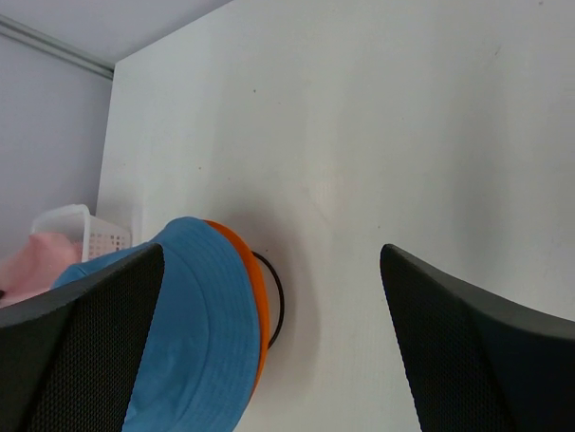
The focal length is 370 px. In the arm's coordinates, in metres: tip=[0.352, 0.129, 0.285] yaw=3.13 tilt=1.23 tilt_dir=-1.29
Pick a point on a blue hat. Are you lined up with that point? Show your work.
Blue hat: pixel (187, 337)
Spot straight below the gripper: (454, 274)
Error right in the image ~ -0.187 m
Error up in the image ~ -0.054 m
Image right, in the arm's axes = (cos(yaw), sin(yaw)) = (cos(3.13), sin(3.13)) = (-1.000, 0.012)
Image up, in the arm's axes = (-sin(yaw), cos(yaw)) = (-0.012, -1.000)
Move = error right * image right + error up * image up = -0.187 * (-1.000, 0.012) + (-0.054) * (-0.012, -1.000) = (0.188, 0.052) m
New position = tip + move = (0.352, 0.129) + (0.188, 0.052) = (0.540, 0.181) m
Length of the move = sqrt(0.188**2 + 0.052**2) = 0.195 m
Lined up (within 0.02 m)? 0.195 >= 0.02, so no
